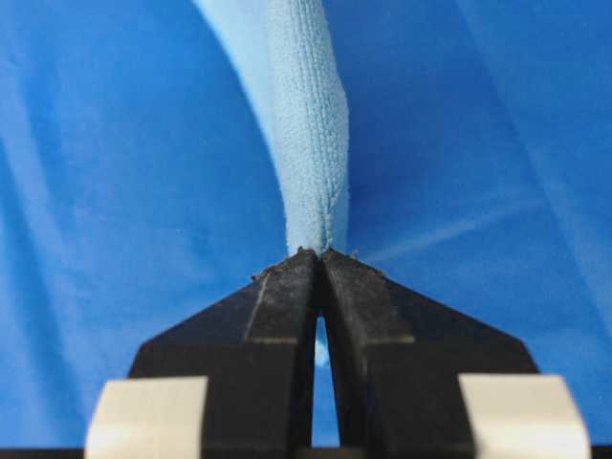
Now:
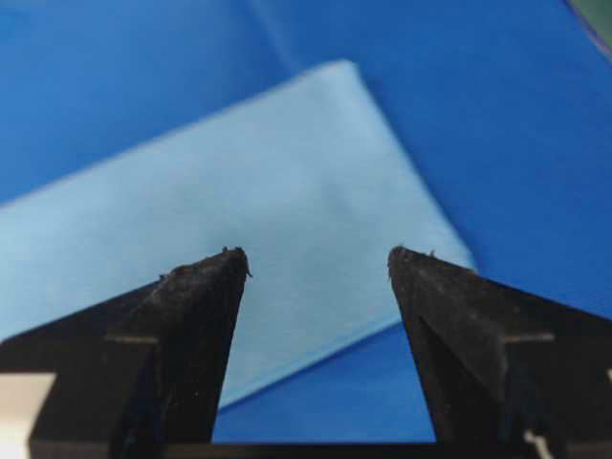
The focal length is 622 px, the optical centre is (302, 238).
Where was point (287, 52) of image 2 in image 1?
out of view
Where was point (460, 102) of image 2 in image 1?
out of view
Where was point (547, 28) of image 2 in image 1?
out of view
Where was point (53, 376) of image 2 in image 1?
on the gripper
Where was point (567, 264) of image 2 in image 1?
out of view
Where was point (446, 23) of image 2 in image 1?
out of view
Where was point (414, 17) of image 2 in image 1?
out of view
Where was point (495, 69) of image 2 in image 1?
out of view
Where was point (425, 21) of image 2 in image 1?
out of view
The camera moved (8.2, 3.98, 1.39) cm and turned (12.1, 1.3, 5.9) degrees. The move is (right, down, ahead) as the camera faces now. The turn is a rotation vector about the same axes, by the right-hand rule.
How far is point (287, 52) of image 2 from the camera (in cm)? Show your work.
Match in image 1: out of view, so can't triangulate
Depth ≈ 38.0 cm
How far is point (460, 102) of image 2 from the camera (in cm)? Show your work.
Match in image 1: out of view, so can't triangulate
Depth ≈ 35.4 cm
